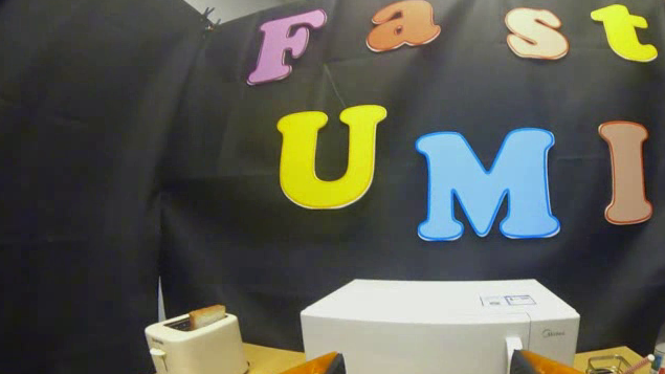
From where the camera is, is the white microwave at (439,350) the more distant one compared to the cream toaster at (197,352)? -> No.
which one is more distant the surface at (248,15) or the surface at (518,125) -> The surface at (248,15).
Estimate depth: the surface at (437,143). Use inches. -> 32.4 in.
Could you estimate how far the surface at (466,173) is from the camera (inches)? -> 30.7 in.
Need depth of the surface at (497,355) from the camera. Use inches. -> 14.2 in.
